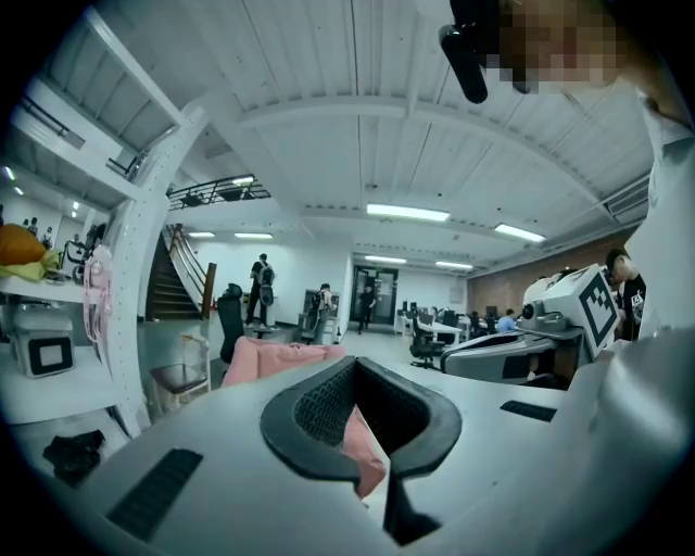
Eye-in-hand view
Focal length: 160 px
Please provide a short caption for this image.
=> A gripper's fisheye view of a busy, white-ceilinged workspace.
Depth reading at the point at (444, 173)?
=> ~6 feet
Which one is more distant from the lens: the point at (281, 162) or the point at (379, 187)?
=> The point at (379, 187)
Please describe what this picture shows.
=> The picture shows a wide-angle view from a gripper in a bright indoor workspace with a staircase, desks, chairs and several people, and a pink item lies just beyond the gripper.
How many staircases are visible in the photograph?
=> One staircase.
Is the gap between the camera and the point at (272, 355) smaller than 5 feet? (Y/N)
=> Y
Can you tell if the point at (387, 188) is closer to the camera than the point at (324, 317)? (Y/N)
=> Y
